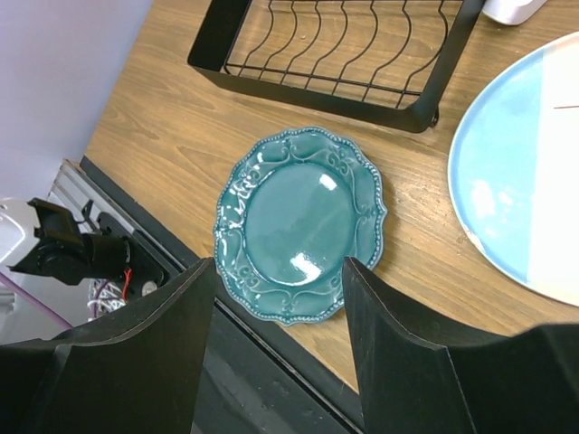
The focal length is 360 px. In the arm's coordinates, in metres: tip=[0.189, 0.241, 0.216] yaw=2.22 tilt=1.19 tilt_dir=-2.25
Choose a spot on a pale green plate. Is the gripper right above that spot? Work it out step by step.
Pale green plate: pixel (300, 205)
Going straight down, the gripper lands at: (401, 288)
Gap right in the picture ≈ -0.096 m
Gap up in the picture ≈ 0.090 m
Picture right, in the arm's axes = (cos(yaw), sin(yaw)) = (cos(2.22), sin(2.22)) = (-0.605, 0.797)
Picture up, in the arm's axes = (-sin(yaw), cos(yaw)) = (-0.797, -0.605)
Move = gap right * picture right + gap up * picture up = -0.096 * (-0.605, 0.797) + 0.090 * (-0.797, -0.605) = (-0.014, -0.131) m
Target = tip + move = (0.189, 0.241) + (-0.014, -0.131) = (0.175, 0.110) m
Distance to move = sqrt((-0.014)^2 + (-0.131)^2) = 0.132 m
Lined up (within 0.02 m)? 0.132 >= 0.02, so no
